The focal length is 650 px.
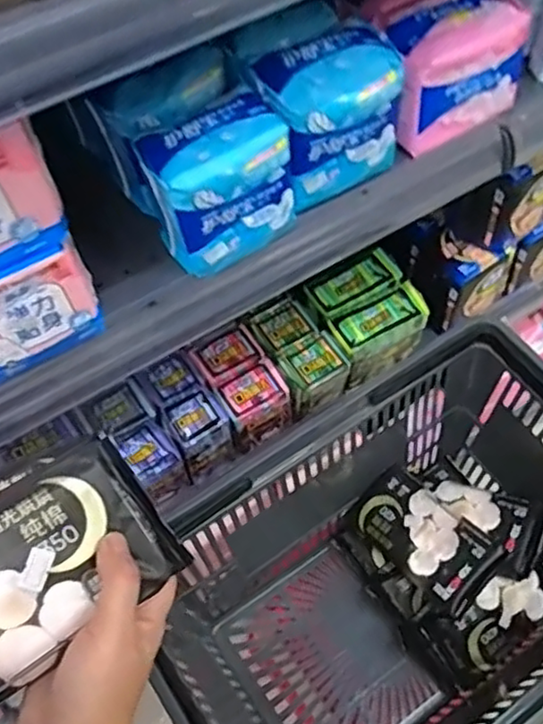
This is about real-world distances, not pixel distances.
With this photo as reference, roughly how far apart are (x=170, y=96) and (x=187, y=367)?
0.312 meters

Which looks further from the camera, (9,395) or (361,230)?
(361,230)

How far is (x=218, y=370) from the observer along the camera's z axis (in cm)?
77.3

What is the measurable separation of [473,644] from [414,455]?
0.223 meters

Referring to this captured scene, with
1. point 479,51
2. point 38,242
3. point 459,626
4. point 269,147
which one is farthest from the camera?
point 459,626

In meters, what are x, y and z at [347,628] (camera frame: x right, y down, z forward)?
(0.089, 0.313, 0.739)

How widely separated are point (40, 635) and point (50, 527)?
5.6 centimetres

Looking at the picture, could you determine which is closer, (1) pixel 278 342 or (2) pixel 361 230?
(2) pixel 361 230

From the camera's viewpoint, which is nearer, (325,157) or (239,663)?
(325,157)

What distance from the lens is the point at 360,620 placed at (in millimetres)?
741

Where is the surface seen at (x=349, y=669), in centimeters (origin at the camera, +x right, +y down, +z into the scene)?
(8.9, 35.1, 71.5)

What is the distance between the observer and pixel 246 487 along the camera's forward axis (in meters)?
0.614

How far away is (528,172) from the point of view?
2.397 ft

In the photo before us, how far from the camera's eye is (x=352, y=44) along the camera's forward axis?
1.671 feet

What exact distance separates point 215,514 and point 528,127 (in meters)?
0.465

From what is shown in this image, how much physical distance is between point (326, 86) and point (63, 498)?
35.0 cm

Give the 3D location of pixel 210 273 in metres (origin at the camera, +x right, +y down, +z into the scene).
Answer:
(-0.049, -0.071, 0.547)

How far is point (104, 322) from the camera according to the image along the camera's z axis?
1.693ft

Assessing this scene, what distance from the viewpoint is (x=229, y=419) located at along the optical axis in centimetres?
72.9

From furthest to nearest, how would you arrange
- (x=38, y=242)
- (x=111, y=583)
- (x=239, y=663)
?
(x=239, y=663)
(x=38, y=242)
(x=111, y=583)

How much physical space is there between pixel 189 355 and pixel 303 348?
0.136 m

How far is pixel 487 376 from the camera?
0.751 metres

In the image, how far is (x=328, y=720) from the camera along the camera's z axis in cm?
68.5
